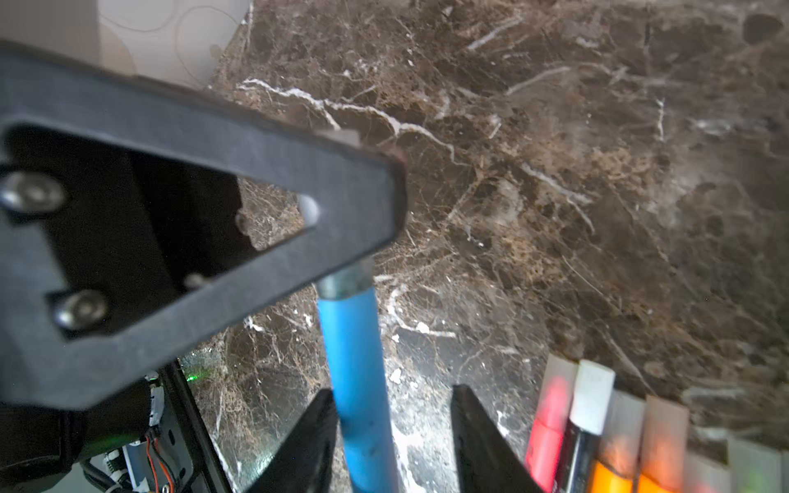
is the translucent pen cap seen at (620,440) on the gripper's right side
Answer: Yes
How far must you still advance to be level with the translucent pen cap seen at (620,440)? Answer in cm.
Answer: Roughly 2.3 centimetres
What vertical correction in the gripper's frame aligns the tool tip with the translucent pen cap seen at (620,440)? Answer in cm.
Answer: 5.9 centimetres down
